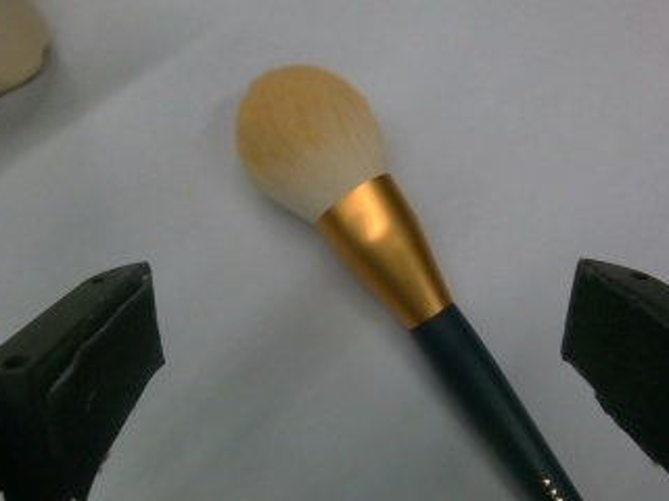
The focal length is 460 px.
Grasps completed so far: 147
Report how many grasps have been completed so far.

So far, 147 grasps have been completed.

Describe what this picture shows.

A makeup brush with a fluffy head, a gold collar and a dark handle lies on a pale surface between two black gripper fingers, with part of a cream-coloured object in the top left corner.

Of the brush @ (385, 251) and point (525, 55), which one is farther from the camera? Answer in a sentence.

Between point (525, 55) and the brush @ (385, 251), the more distant from the lens is point (525, 55).

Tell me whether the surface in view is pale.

Yes, the surface is a pale whitish grey.

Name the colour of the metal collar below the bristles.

Shiny gold.

